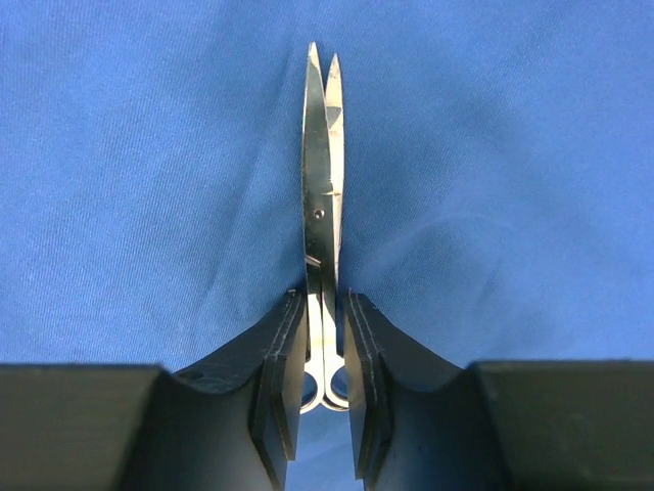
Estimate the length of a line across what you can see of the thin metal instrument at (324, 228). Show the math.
Actual span ~ 1.2 cm
Edges: (303, 228), (340, 228)
Span in pixels = 340 - 303 = 37 px
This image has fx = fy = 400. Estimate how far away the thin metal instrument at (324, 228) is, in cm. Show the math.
Distance = focal length * actual span / span in pixels = 400 * 1.2 / 37 = 13.0 cm
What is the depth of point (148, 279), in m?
0.133
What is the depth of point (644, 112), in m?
0.137
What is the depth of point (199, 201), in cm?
12.5
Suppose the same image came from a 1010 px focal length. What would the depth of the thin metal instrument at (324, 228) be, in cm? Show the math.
Distance = focal length * actual span / span in pixels = 1010 * 1.2 / 37 = 32.8 cm
